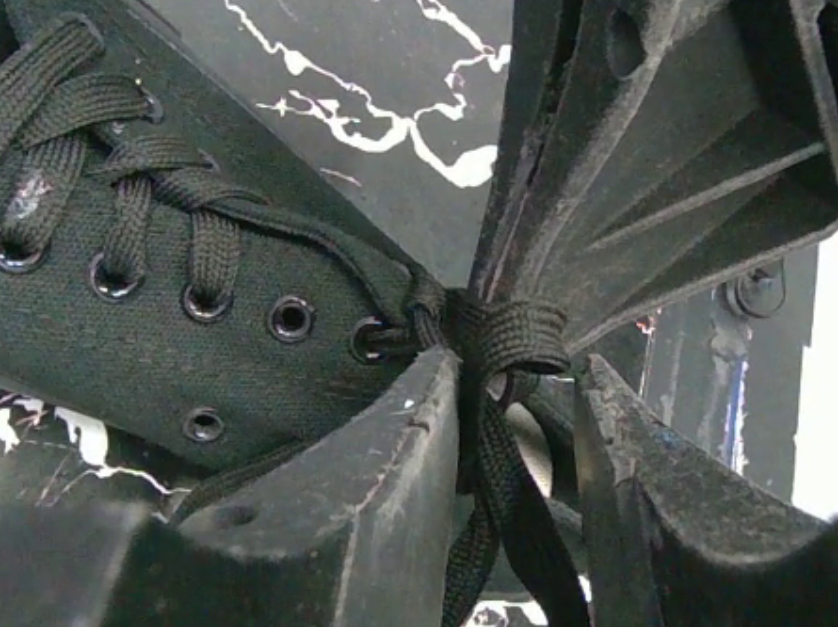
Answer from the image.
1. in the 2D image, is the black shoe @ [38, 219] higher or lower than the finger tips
Higher
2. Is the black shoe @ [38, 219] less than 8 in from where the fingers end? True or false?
True
